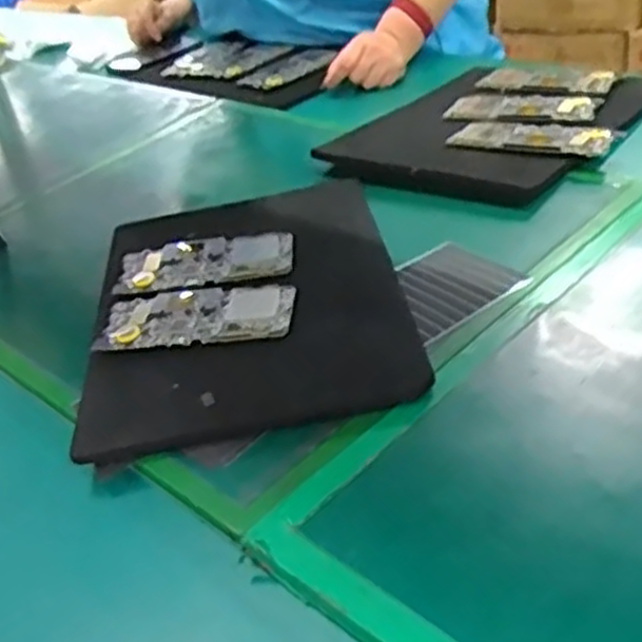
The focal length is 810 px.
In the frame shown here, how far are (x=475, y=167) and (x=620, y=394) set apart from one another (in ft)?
0.998

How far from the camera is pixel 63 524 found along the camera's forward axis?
52.3 centimetres

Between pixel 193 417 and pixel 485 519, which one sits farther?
pixel 193 417

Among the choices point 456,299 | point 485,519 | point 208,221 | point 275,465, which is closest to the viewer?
point 485,519

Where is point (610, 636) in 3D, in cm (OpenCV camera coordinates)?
(13.7, 14.9, 38.2)

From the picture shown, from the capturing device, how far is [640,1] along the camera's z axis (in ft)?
4.413

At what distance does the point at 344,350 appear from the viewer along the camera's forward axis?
22.66 inches

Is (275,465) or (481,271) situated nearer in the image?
(275,465)

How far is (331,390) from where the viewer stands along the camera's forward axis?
54.8cm

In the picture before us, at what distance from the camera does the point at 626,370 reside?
21.81 inches

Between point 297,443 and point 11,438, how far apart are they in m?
0.225

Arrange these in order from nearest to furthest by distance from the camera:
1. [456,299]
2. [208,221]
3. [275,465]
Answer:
1. [275,465]
2. [456,299]
3. [208,221]

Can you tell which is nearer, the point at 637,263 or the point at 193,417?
the point at 193,417

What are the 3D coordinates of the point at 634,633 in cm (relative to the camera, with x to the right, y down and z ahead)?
(14.8, 14.8, 38.2)

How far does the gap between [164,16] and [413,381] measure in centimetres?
93.6

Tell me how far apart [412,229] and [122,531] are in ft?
1.190

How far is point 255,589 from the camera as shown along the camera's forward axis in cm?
45.0

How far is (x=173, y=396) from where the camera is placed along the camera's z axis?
0.560 m

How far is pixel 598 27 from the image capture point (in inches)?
55.13

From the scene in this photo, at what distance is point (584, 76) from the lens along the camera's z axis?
898mm

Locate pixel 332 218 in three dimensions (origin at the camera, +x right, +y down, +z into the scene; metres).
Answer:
(0.009, -0.088, 0.714)

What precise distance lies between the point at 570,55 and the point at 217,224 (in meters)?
0.925

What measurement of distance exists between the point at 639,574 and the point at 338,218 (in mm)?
400
